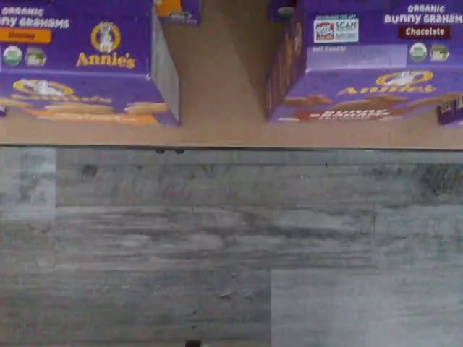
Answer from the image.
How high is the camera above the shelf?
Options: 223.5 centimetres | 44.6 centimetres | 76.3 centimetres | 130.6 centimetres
44.6 centimetres
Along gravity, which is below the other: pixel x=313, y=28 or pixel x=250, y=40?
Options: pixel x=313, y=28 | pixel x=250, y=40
pixel x=250, y=40
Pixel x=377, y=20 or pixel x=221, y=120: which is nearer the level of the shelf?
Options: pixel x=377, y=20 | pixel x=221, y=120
pixel x=221, y=120
